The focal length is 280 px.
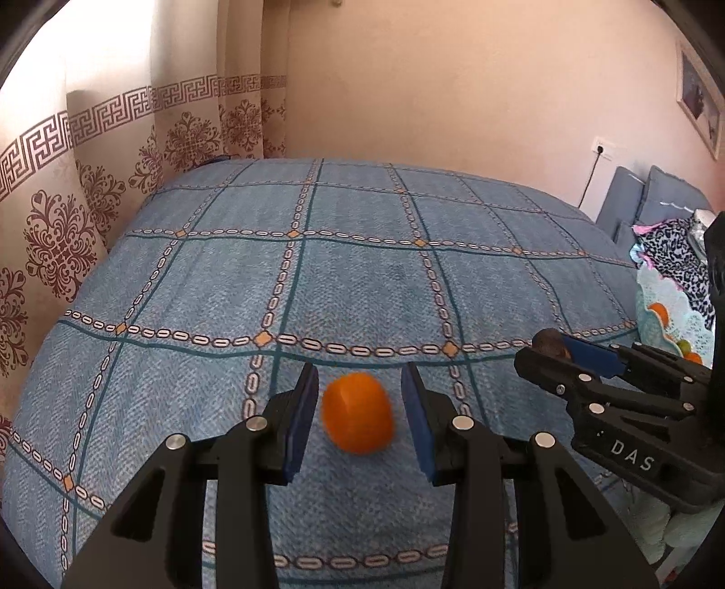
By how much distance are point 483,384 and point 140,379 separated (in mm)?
228

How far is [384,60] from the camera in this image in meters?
0.76

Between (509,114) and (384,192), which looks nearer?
(384,192)

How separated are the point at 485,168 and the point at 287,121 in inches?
34.08

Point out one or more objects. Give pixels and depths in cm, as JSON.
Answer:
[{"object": "orange", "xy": [358, 413], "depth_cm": 11.6}, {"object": "blue checked bed cover", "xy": [363, 254], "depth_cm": 25.4}]

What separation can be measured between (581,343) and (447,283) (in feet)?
0.42

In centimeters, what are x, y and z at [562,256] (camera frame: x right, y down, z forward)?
(26.8, -5.6, 29.4)

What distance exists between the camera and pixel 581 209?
1.12m

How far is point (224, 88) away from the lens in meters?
0.43

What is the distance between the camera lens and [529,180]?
106.2 cm

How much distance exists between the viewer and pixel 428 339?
189 millimetres

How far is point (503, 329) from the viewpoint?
20.4 centimetres

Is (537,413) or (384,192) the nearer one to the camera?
(537,413)

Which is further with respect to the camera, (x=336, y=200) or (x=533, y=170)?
(x=533, y=170)

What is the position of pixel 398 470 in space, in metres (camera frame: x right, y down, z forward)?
(0.021, 0.090, 0.126)

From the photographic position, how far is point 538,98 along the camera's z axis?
78.1cm

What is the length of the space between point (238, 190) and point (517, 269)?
353mm

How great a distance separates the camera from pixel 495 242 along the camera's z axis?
29.6 cm
